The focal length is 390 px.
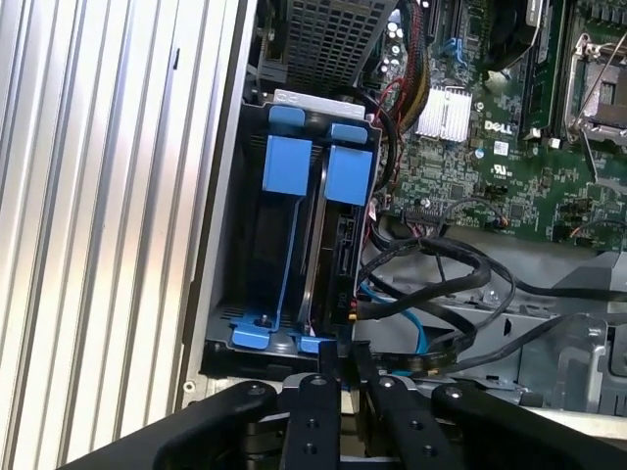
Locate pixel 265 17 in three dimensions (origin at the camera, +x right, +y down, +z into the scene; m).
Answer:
(-0.024, -0.114, 0.196)

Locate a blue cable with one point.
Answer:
(421, 338)

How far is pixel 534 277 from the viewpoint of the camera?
357mm

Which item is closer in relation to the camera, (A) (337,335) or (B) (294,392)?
(B) (294,392)

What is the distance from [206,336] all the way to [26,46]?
303 mm

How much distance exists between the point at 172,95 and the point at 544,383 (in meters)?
0.347

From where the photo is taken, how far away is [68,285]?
0.310 meters

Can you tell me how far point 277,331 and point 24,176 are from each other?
0.845 ft

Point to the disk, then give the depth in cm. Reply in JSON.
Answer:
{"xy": [335, 256], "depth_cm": 18.7}

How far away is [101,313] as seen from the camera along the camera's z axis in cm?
31.3

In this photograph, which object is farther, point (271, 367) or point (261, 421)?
point (271, 367)

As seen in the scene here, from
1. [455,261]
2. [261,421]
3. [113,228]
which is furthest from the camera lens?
[455,261]

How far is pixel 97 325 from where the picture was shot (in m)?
0.312

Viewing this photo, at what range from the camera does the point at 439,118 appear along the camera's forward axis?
0.327 m

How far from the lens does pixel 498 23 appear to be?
12.01 inches

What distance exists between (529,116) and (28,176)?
41.9 centimetres

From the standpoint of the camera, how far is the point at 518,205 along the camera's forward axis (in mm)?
342

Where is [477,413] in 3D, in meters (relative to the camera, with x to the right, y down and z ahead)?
(0.040, 0.042, 0.094)

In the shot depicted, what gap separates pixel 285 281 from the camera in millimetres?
218
